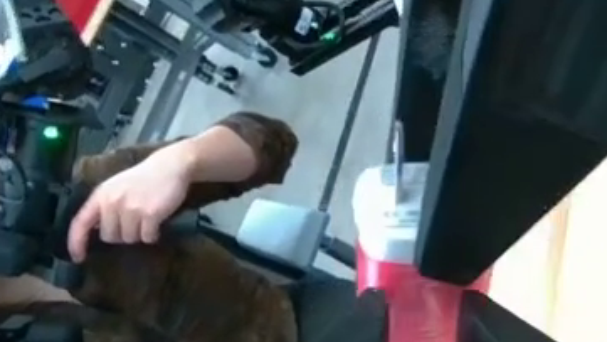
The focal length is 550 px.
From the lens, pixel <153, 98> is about 139 in away.
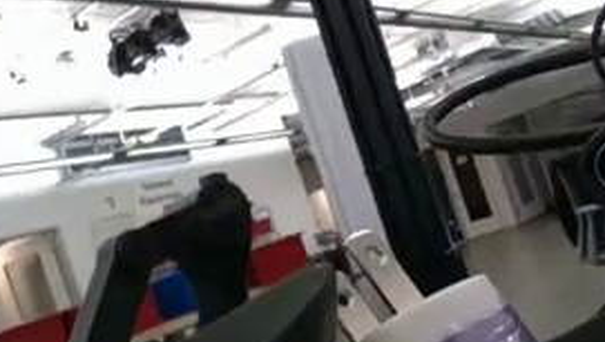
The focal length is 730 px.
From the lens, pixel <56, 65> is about 182 in away.
